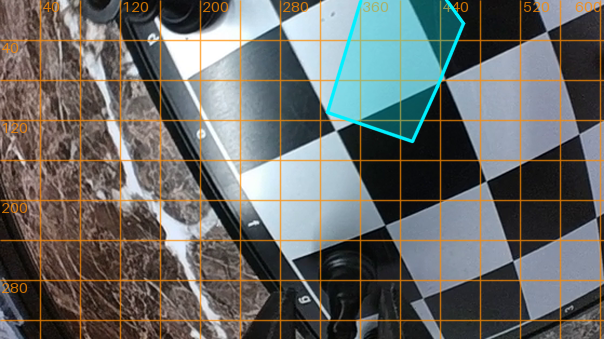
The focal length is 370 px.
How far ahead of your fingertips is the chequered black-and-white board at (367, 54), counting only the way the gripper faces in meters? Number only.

0.028

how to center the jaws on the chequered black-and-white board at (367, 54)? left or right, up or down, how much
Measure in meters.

right by 0.008 / up by 0.062

